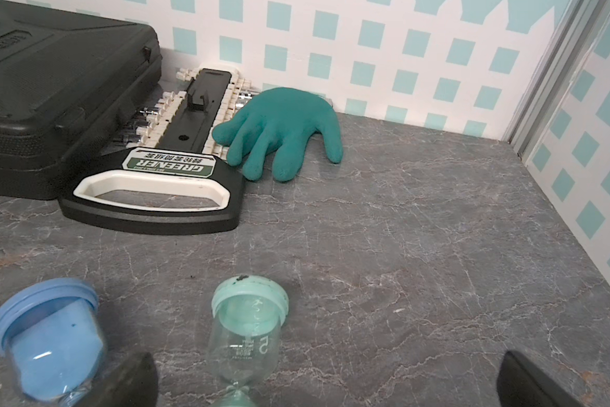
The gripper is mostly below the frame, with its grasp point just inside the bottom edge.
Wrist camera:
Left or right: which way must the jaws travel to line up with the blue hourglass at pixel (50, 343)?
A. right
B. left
B. left
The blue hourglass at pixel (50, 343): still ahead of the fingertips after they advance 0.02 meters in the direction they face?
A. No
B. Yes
B. Yes
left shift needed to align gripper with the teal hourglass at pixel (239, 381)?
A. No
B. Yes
B. Yes
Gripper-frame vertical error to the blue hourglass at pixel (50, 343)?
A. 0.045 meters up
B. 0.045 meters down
B. 0.045 meters down
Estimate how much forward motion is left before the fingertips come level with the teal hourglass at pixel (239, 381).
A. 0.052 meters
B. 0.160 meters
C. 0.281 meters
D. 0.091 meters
A. 0.052 meters
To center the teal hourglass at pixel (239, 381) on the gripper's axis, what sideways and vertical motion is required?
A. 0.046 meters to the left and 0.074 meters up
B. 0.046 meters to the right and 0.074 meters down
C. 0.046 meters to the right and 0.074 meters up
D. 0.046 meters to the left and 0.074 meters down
D. 0.046 meters to the left and 0.074 meters down
